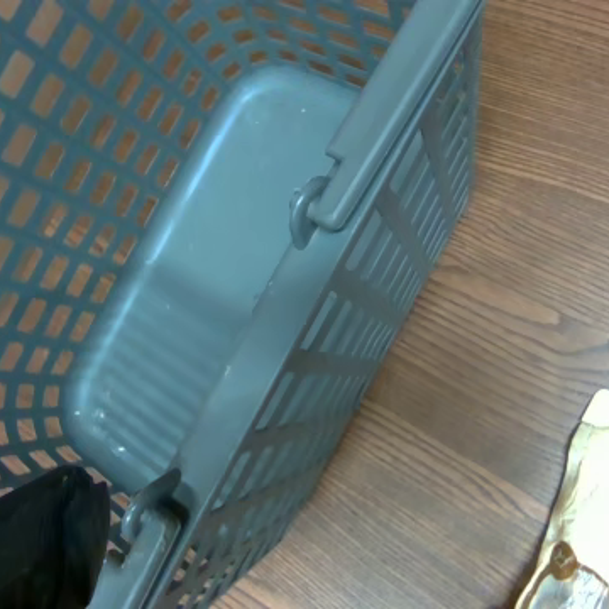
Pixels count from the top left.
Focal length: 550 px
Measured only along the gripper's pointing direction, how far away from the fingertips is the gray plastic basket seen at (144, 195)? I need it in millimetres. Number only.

365

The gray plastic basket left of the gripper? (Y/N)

Y

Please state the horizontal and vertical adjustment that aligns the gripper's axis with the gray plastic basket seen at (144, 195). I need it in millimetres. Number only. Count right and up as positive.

[-177, -42]

